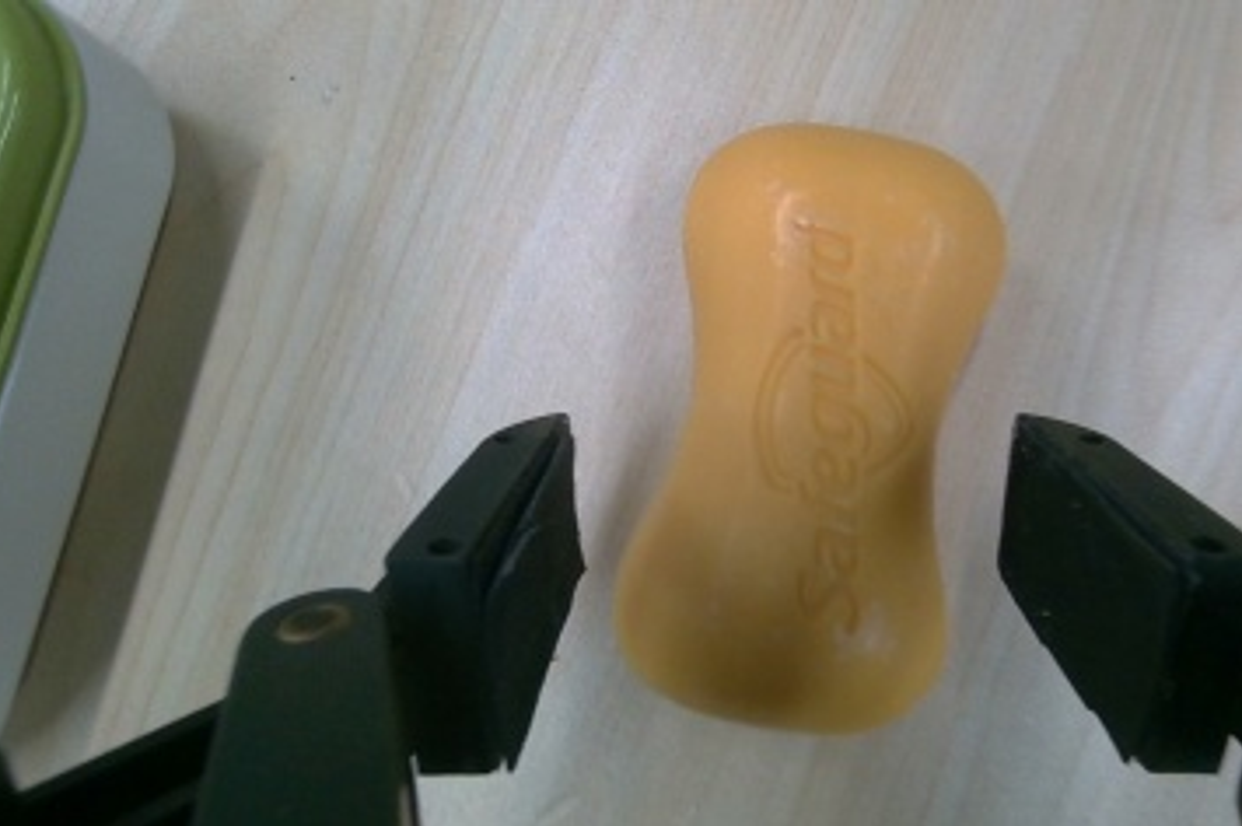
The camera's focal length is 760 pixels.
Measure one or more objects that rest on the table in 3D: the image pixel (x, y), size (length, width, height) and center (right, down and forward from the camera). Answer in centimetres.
- orange soap bar: [785, 572]; [8.9, 4.8, 2.9]; [3.0, 0.3, 12.1] cm

